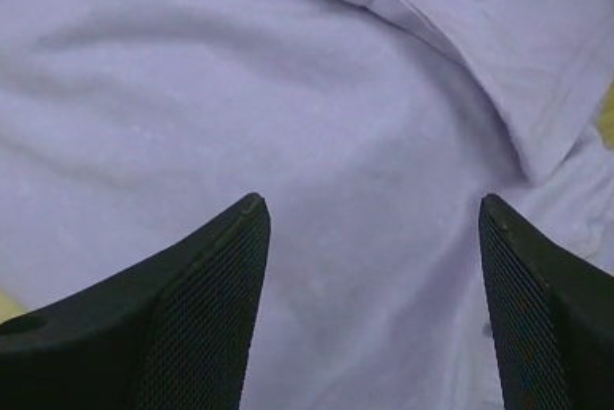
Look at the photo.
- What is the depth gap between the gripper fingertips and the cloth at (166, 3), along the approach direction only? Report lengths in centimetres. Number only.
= 9.0
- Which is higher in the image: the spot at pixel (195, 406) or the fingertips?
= the fingertips
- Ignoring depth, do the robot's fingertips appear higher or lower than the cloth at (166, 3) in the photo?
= lower
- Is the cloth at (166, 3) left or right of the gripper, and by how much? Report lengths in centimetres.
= left 7.3
